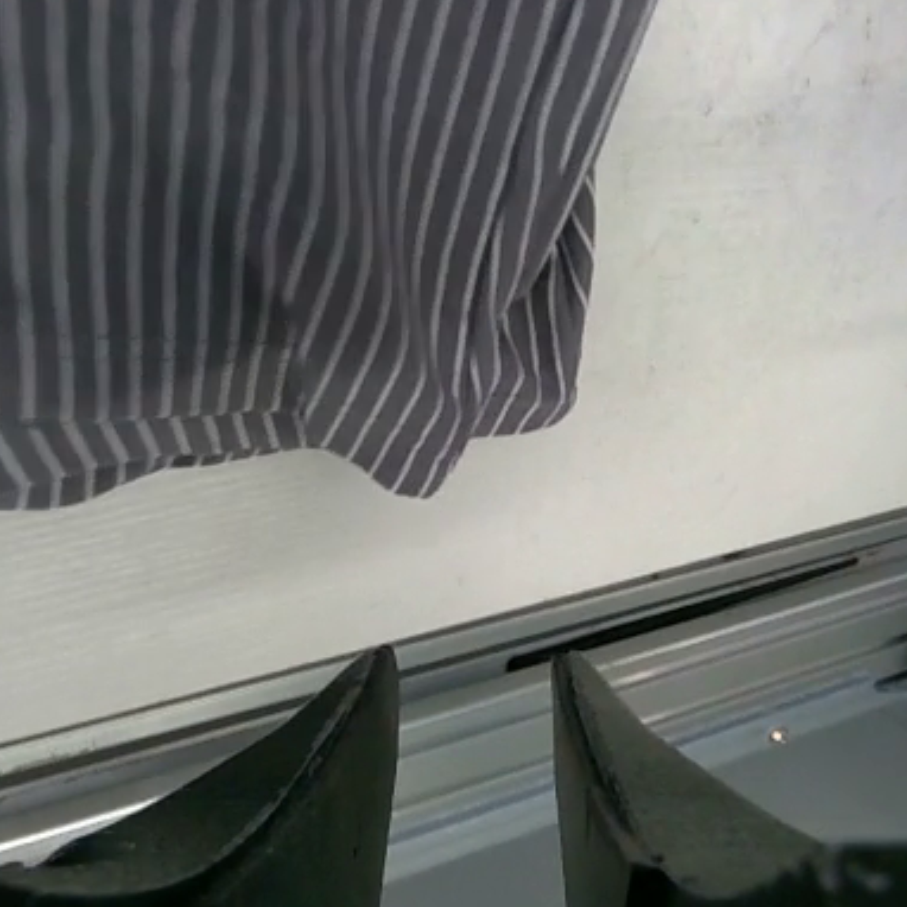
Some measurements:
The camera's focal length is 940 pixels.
Taking the rail at column 753, row 620 as the starting point, is the underwear at column 160, row 217 up or down in the frame?
Up.
Taking the rail at column 753, row 620 as the reference point, is the underwear at column 160, row 217 to the right or to the left in the picture?
Left.
Moving the rail at column 753, row 620 so it sits at the underwear at column 160, row 217: farther from the camera, or closer to the camera?
Closer.
